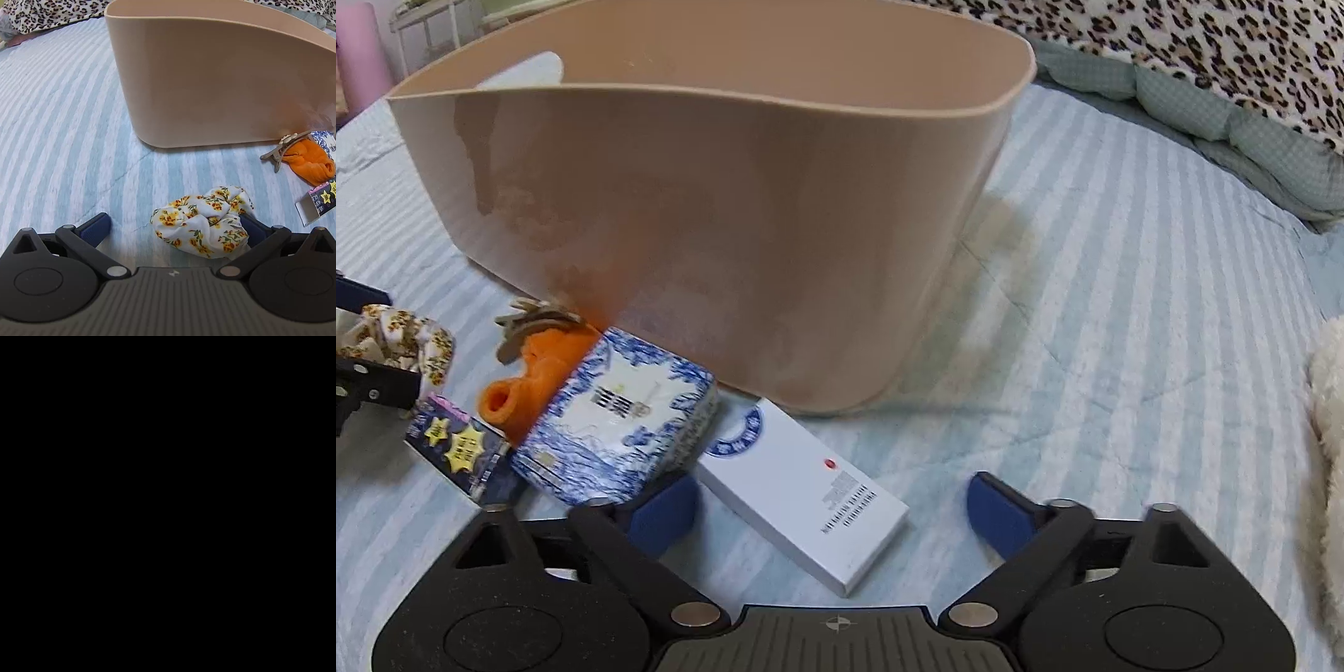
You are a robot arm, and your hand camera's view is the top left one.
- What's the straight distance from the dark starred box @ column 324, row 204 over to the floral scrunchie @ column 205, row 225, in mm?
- about 102 mm
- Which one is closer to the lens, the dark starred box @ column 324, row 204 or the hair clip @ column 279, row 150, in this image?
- the dark starred box
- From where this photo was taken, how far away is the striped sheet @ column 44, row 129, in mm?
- about 184 mm
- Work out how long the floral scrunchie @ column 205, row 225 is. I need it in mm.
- about 59 mm
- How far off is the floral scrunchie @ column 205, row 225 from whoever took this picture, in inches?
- about 4.3 in
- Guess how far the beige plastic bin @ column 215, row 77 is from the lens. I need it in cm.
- about 10.4 cm
